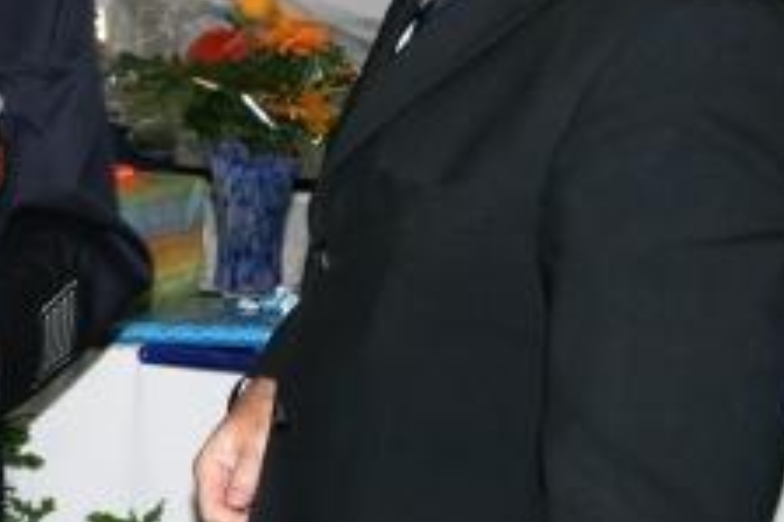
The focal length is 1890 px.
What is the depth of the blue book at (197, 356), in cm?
243.9
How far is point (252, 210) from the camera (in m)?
2.69
